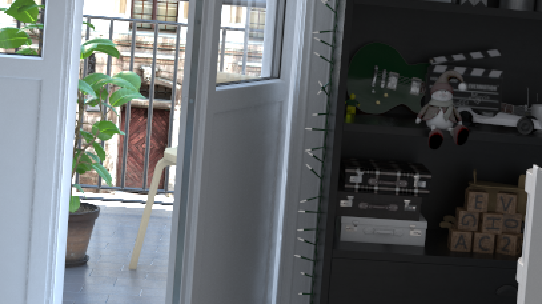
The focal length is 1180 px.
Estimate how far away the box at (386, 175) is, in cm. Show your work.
Endpoints: (341, 174), (430, 179)
True size ~ 22.6 cm
Apparent size = sqrt((430 - 341)**2 + (179 - 174)**2) = 89 px
Depth = focal length * true size / apparent size = 1180 * 22.6 / 89 = 299.6 cm
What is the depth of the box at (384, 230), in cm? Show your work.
Endpoints: (340, 229), (425, 233)
True size ~ 21.6 cm
Apparent size = sqrt((425 - 340)**2 + (233 - 229)**2) = 85 px
Depth = focal length * true size / apparent size = 1180 * 21.6 / 85 = 299.9 cm
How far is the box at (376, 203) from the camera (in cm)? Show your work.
Endpoints: (338, 203), (421, 206)
True size ~ 21.1 cm
Apparent size = sqrt((421 - 338)**2 + (206 - 203)**2) = 83 px
Depth = focal length * true size / apparent size = 1180 * 21.1 / 83 = 300.0 cm
